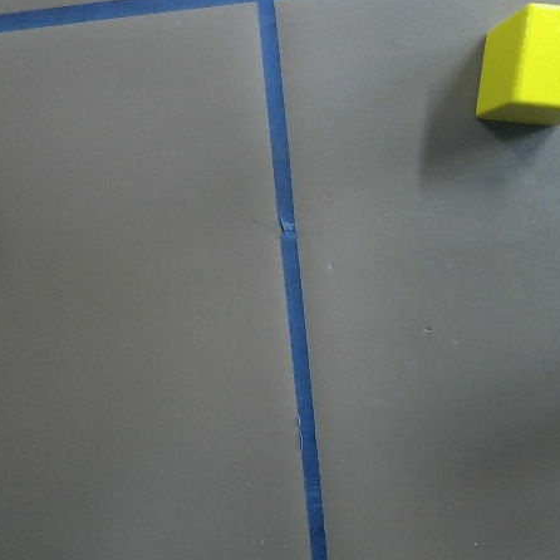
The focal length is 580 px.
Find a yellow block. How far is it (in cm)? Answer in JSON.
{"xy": [550, 67], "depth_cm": 27.9}
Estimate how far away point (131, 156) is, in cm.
33.6
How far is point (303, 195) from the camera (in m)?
0.34
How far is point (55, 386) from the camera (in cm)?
35.2
